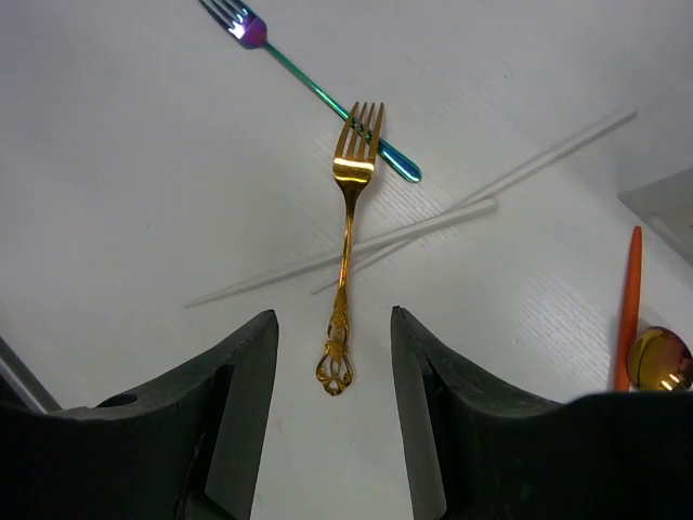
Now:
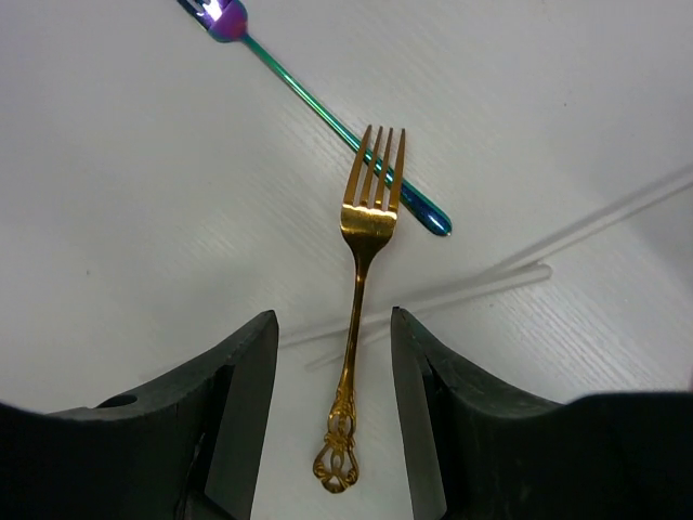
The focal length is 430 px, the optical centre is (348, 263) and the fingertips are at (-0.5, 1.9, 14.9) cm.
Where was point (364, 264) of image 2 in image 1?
[351, 205]
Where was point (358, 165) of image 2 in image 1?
[347, 129]
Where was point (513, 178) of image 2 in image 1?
[467, 134]
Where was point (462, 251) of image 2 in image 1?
[429, 192]
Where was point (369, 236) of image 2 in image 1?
[355, 182]
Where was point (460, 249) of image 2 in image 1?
[428, 190]
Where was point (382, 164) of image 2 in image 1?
[365, 127]
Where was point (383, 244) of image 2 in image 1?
[364, 187]
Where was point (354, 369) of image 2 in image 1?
[347, 288]
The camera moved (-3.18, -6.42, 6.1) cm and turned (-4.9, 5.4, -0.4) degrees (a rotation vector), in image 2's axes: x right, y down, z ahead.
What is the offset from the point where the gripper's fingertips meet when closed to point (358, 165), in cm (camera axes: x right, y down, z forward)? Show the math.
Match in image 1: (347, 129)
Lens distortion: small
With the camera's turn undone = (347, 129) rotated by (4.9, -5.4, 0.4) degrees = (307, 87)
Disparity in y = 87 − 165 = -78 px
Pixels from centre = 87 − 263 = -176 px
Depth = (focal length × move down − pixels from centre × move ahead) / disparity = (430 × (-6.42) − (-176) × 6.1) / (-78) = (-2760.6 − (-1073.6)) / (-78) = -1687 / (-78) = 21.6 cm
Right of the camera = (x − centre x) × depth / focal length = (358 − 348) × 21.6 / 430 = 0.5 cm
Down from the camera = (y − centre y) × depth / focal length = (165 − 263) × 21.6 / 430 = -4.9 cm
Offset = (right, down, depth) − fingertips = (0.5, -4.9, 21.6) − (-0.5, 1.9, 14.9) = (1.0, -6.8, 6.7) cm
Between the fingers? no
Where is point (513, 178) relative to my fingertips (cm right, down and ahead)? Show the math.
Match in image 1: (467, 134)
Lens distortion: small
With the camera's turn undone = (467, 134) rotated by (4.9, -5.4, 0.4) degrees = (428, 97)
Disparity in x = 428 − 513 = -85 px
Pixels from centre = 428 − 348 = 80 px
Depth = (focal length × move right − pixels from centre × move ahead) / disparity = (430 × (-3.18) − 80 × 6.1) / (-85) = (-1367.4 − 488) / (-85) = -1855.4 / (-85) = 21.8 cm
Right of the camera = (x − centre x) × depth / focal length = (513 − 348) × 21.8 / 430 = 8.4 cm
Down from the camera = (y − centre y) × depth / focal length = (178 − 263) × 21.8 / 430 = -4.3 cm
Offset = (right, down, depth) − fingertips = (8.4, -4.3, 21.8) − (-0.5, 1.9, 14.9) = (8.9, -6.2, 6.9) cm
Between the fingers? no
